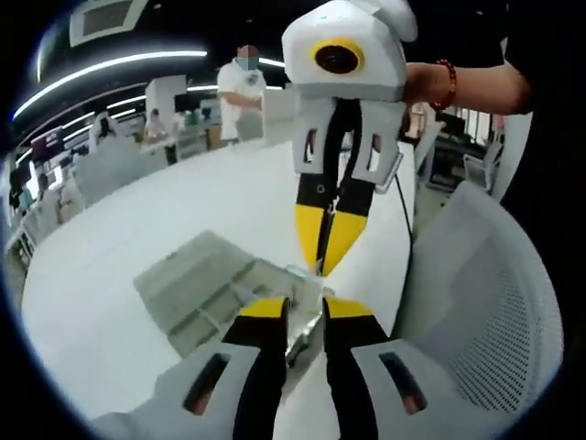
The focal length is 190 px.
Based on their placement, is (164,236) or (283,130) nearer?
(164,236)

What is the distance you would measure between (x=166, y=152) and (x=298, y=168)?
305.1 cm

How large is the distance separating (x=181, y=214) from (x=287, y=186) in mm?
318

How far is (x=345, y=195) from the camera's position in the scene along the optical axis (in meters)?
0.118

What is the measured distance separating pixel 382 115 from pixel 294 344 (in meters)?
0.197

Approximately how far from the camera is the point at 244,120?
1.366 metres

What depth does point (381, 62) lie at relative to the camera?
7.1 cm

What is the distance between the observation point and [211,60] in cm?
319.2

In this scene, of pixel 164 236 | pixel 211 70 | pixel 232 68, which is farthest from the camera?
pixel 211 70

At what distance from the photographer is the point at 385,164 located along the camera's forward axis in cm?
11.1

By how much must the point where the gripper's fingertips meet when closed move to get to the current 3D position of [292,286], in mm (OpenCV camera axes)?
(-8, 36, 97)

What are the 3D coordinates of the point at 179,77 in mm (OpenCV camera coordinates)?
(-2745, -3062, 2914)

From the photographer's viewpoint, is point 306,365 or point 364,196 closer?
point 364,196

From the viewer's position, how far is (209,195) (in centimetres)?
53.9

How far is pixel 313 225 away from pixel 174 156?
311.5 centimetres

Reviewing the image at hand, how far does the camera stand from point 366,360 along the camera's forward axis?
0.050m

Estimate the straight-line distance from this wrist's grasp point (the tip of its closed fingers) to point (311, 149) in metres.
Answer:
0.096

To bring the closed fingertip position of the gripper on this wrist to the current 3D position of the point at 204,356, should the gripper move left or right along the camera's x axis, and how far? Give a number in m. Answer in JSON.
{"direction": "left", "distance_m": 0.032}

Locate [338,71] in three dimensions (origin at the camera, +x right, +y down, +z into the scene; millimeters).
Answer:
(20, -77, 84)

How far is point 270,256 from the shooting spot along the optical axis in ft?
1.051

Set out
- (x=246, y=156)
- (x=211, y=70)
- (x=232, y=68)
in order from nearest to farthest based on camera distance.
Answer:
(x=246, y=156), (x=232, y=68), (x=211, y=70)

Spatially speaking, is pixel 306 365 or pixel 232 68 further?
pixel 232 68

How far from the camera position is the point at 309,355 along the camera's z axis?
0.175 m

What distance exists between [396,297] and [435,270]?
0.223 feet

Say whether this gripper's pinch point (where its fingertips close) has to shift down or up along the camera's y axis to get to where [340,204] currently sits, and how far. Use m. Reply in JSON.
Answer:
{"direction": "up", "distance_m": 0.056}

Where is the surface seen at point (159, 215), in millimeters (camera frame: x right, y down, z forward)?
(-394, 6, 440)

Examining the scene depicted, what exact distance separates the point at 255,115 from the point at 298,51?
5.021ft
